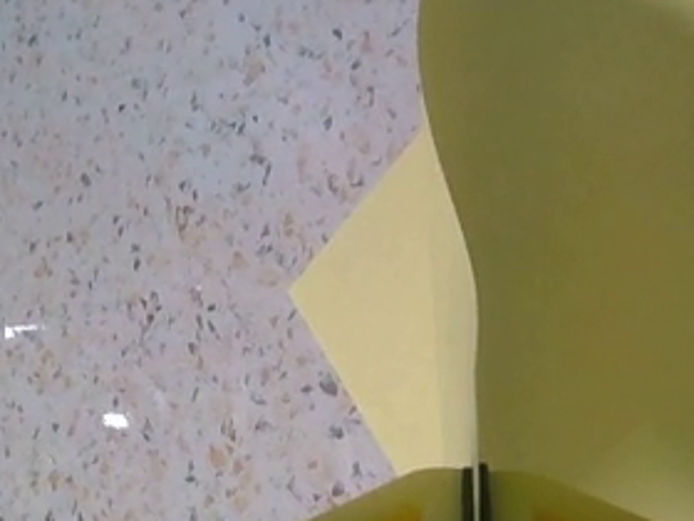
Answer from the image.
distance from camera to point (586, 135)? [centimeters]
Around 14.3 cm.

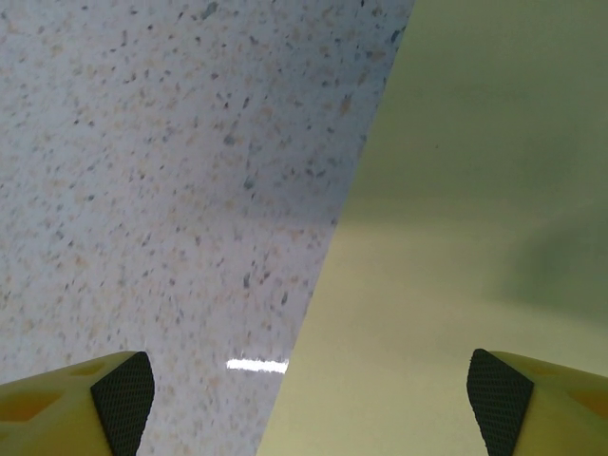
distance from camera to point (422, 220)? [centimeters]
Around 11.6 cm.

